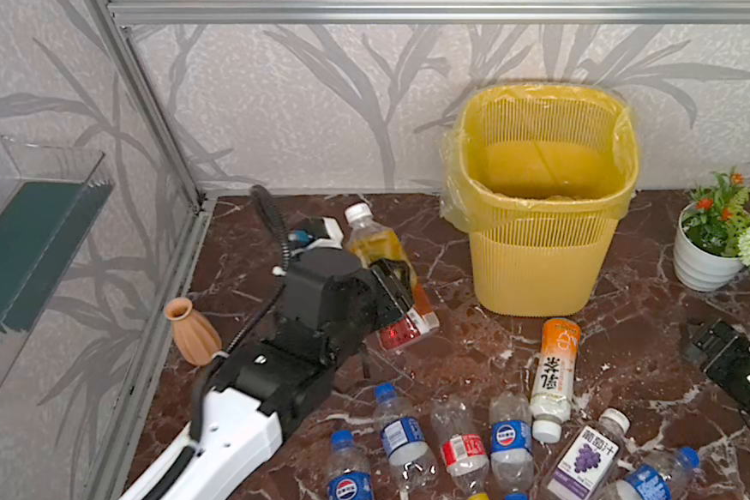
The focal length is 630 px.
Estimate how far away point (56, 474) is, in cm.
87.6
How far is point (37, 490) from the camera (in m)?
0.832
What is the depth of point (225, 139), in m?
1.168
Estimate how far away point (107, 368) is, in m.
1.003
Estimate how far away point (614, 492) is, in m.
0.856
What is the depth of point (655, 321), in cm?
105.0
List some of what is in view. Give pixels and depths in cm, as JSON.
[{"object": "small peach ribbed vase", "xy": [198, 340], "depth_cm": 94.3}, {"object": "white pot with flowers", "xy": [717, 237], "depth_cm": 105.2}]
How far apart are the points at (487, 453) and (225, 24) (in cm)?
76.6
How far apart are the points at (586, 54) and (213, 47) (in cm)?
61.3
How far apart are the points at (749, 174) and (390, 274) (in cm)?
86.7
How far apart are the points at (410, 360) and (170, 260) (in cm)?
52.9
